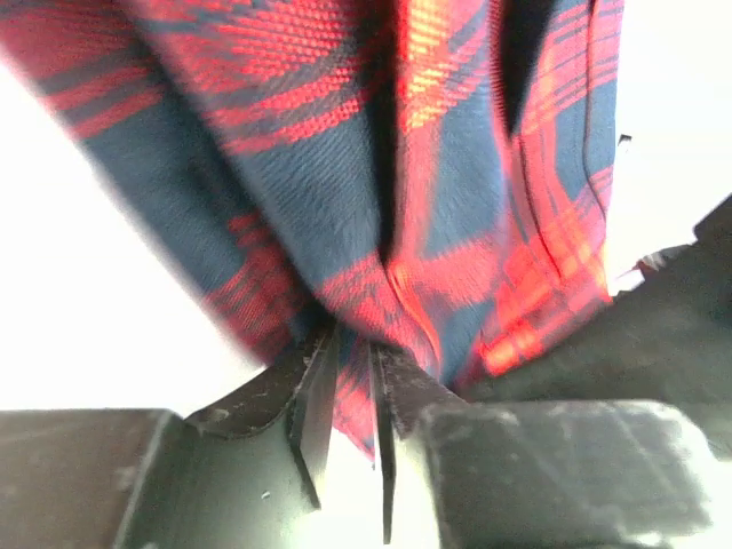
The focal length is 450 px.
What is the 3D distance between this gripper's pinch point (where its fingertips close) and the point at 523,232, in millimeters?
80

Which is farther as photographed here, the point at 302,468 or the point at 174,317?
the point at 174,317

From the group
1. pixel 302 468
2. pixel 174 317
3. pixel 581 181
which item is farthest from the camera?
pixel 581 181

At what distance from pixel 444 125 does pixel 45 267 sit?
10.2 cm

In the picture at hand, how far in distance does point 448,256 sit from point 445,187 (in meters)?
0.023

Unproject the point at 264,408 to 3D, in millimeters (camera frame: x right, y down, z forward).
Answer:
(-18, 22, 77)

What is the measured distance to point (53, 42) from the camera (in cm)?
7.9

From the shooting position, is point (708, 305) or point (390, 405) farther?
point (708, 305)

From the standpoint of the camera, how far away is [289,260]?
0.425 ft

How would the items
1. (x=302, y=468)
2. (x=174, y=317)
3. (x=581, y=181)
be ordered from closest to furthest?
1. (x=302, y=468)
2. (x=174, y=317)
3. (x=581, y=181)

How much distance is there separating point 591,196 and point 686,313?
0.269 feet

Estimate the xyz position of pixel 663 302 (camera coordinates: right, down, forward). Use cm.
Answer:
(7.7, 0.6, 11.6)

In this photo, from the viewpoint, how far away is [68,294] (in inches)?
3.28

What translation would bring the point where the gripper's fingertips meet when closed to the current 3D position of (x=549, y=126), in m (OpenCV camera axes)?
(0.071, -0.072, 0.011)

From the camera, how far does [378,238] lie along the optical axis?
133 mm

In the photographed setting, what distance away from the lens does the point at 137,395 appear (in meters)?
0.107

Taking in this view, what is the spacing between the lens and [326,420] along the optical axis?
11.3cm

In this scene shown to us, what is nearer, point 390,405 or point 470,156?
point 390,405

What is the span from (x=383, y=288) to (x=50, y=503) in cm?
10.7

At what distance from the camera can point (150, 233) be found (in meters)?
0.103

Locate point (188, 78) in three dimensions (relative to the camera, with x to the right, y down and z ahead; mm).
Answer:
(-37, -42, 91)

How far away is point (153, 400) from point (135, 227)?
4.4 cm

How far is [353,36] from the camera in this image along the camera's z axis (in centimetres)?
10.4

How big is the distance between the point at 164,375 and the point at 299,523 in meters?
0.055

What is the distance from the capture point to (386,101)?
0.384 ft

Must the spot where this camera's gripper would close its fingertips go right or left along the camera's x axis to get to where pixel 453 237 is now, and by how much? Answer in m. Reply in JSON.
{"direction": "right", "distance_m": 0.033}
